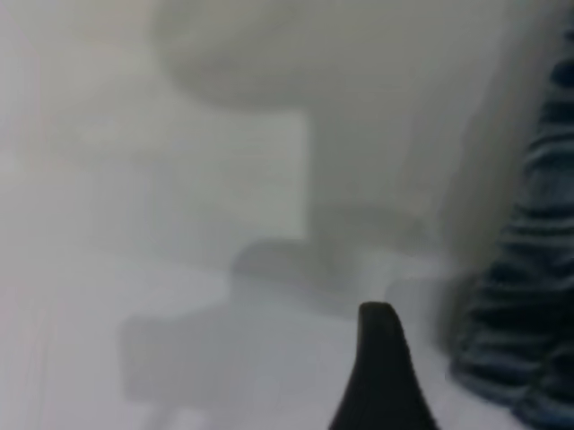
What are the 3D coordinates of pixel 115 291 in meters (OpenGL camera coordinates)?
(-0.047, -0.019, -0.145)

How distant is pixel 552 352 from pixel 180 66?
0.108m

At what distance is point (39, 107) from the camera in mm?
133

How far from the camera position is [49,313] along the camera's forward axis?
0.481ft

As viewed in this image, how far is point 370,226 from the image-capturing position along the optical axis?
14.2cm

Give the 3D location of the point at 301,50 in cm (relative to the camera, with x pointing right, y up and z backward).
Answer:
(0.2, 4.1, -13.1)

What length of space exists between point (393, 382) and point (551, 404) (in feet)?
0.185

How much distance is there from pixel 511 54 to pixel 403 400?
0.089 m

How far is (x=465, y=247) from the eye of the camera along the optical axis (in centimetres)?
14.4

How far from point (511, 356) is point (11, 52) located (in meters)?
0.137

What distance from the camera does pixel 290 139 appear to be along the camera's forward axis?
0.446 feet

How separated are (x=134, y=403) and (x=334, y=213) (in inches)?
3.04

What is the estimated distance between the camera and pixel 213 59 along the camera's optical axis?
0.430 feet

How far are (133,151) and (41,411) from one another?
0.078 metres

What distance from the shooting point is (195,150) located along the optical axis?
5.36 inches

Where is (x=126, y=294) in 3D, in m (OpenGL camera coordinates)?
(-0.044, -0.019, -0.146)

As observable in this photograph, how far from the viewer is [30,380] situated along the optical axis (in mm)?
151

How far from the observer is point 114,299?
14.6 centimetres
